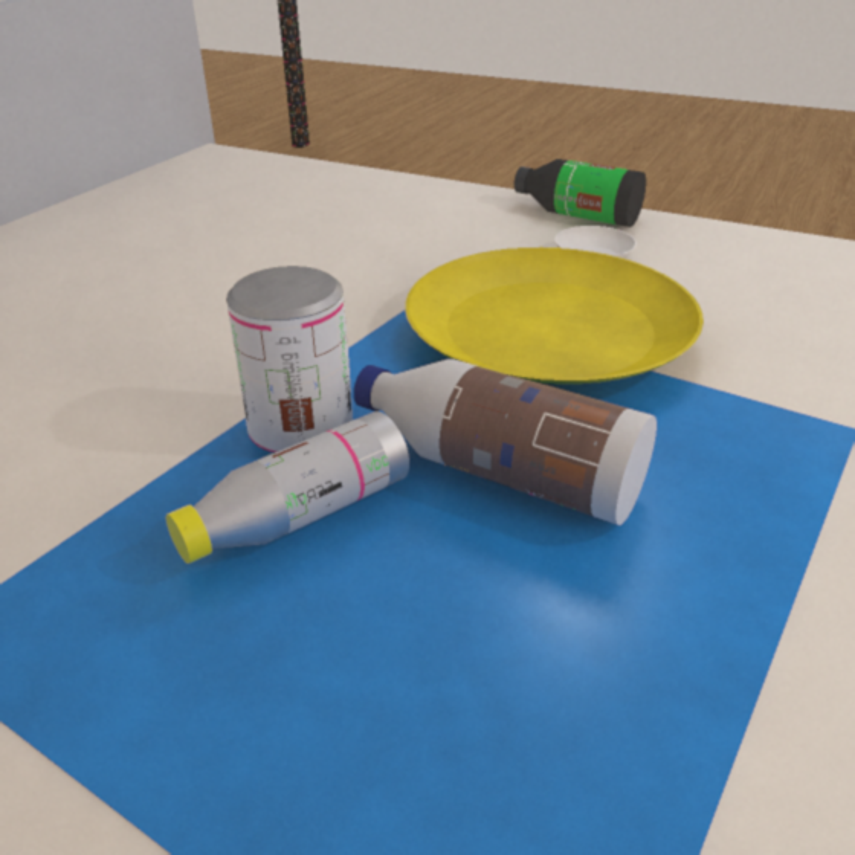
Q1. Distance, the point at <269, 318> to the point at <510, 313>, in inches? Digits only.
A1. 11.0

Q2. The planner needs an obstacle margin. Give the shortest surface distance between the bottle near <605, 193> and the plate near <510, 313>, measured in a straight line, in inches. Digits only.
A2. 4.9

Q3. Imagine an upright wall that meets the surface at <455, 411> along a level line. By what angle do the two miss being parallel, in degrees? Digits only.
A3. 40

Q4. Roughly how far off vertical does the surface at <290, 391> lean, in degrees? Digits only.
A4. 0

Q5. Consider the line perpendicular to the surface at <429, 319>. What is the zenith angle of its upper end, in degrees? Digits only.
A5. 29

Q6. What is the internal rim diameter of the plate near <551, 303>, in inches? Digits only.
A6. 9.4

